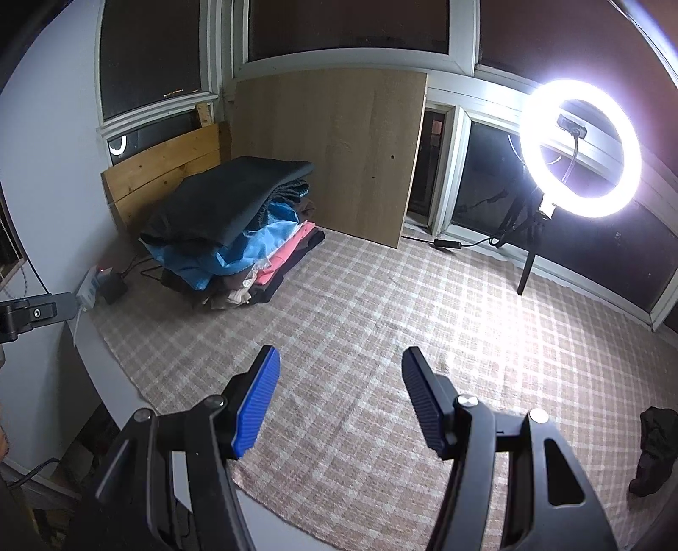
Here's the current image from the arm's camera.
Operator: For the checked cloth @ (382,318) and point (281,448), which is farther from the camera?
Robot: The checked cloth @ (382,318).
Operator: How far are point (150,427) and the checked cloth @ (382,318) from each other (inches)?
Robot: 15.6 inches.
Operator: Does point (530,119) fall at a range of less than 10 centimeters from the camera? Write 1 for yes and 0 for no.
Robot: 0
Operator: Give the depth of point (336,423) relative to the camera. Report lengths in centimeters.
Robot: 29.5 centimeters.
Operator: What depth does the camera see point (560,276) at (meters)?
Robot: 0.510 meters.
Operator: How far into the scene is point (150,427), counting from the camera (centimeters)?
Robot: 5.7 centimeters.
